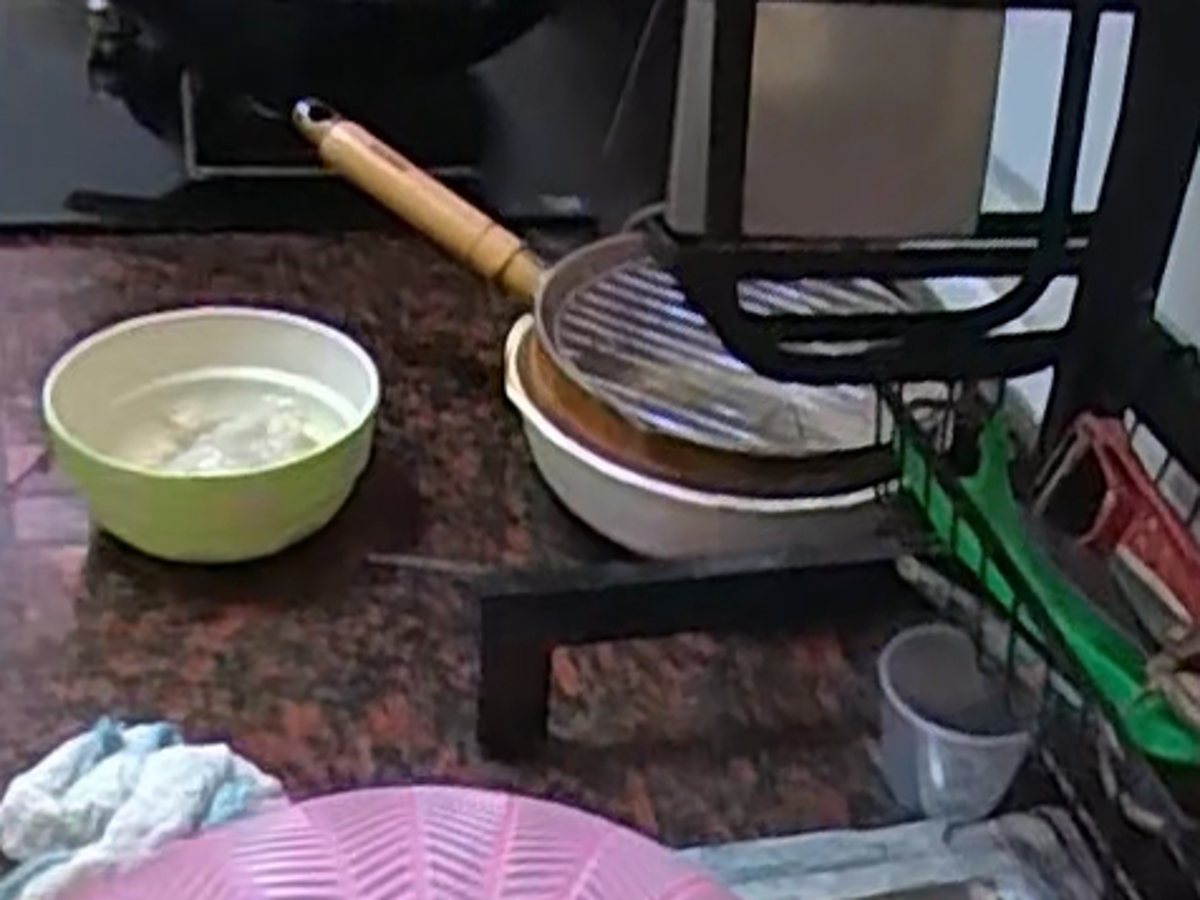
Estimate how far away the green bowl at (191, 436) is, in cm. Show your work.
Opposite edges: (40, 412), (378, 412)
True size ~ 16.6 cm
Size in the image = 378 - 40 = 338 px
Focal length ~ 1630 px
Depth = focal length * true size / size in the image = 1630 * 16.6 / 338 = 80.1 cm
